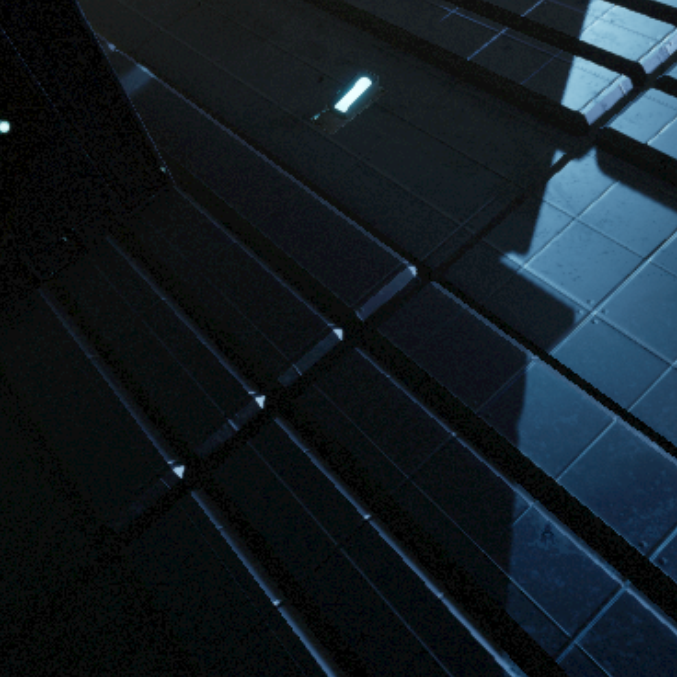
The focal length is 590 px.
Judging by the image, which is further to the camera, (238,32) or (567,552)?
(238,32)

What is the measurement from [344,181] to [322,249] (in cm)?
113

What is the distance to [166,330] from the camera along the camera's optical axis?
567cm

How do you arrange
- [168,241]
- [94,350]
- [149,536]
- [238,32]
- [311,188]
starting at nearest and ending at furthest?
1. [149,536]
2. [94,350]
3. [168,241]
4. [311,188]
5. [238,32]

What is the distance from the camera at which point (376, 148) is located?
6.75 meters

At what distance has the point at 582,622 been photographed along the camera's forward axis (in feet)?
13.0

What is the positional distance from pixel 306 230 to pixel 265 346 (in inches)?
53.9

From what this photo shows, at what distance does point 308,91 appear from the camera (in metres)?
7.43

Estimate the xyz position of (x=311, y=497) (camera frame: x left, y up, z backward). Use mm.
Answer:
(228, -1270, -4634)

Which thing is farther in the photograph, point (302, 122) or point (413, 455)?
point (302, 122)

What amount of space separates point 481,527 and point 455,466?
0.48m

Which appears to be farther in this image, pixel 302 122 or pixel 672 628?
pixel 302 122

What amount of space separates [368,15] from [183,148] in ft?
9.81

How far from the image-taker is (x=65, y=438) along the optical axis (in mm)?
5230

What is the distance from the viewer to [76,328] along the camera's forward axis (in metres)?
5.95

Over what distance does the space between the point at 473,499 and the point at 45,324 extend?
14.9 feet

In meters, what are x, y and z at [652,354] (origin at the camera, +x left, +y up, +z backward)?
(-2.58, -0.14, -5.05)

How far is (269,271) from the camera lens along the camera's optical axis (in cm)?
585

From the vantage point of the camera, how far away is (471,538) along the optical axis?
432 cm

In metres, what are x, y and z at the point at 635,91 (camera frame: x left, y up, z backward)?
(-3.14, 2.63, -6.55)

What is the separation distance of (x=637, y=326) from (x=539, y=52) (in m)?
3.48

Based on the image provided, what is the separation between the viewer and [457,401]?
488 cm

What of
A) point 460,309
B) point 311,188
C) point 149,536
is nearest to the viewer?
point 149,536
